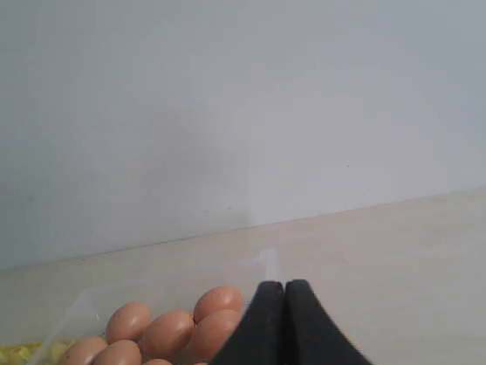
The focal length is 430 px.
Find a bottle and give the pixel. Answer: Not in view
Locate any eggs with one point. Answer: x=167, y=331
